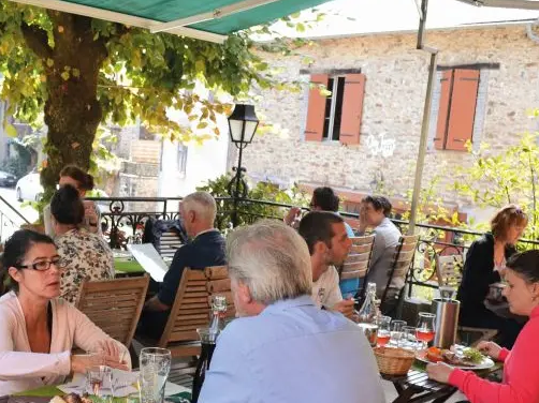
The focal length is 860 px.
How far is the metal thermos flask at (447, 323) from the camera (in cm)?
428.9
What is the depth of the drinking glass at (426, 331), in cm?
429.3
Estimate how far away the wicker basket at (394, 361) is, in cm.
374.2
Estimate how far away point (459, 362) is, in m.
4.039
